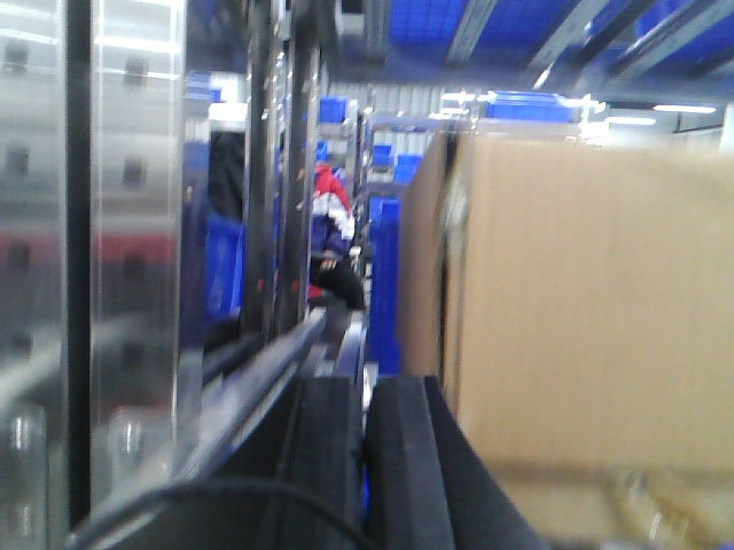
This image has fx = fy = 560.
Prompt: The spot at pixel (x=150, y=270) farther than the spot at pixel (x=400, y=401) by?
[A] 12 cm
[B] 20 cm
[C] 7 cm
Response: B

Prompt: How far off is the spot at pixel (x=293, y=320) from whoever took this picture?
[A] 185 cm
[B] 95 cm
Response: B

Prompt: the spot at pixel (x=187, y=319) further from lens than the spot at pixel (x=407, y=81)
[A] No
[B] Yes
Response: A

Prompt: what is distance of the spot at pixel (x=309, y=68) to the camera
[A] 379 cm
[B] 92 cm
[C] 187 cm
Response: B

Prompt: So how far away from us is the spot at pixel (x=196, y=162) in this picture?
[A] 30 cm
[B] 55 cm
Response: A

